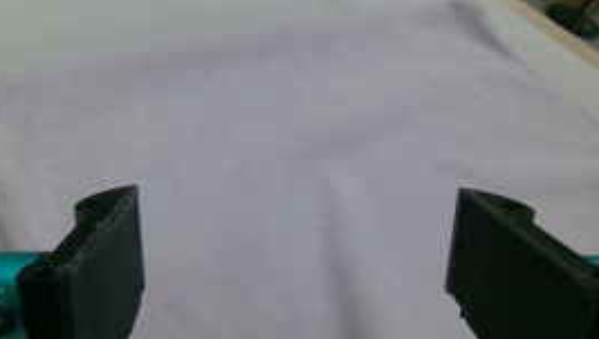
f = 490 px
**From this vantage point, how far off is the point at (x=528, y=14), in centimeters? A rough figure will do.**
53 cm

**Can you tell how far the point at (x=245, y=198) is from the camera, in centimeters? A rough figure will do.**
21 cm

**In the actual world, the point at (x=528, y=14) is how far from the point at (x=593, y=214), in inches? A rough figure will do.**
12 in

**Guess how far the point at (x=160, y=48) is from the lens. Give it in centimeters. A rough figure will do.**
26 cm

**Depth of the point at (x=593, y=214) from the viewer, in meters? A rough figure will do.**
0.29 m

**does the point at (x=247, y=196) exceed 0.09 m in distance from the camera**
yes

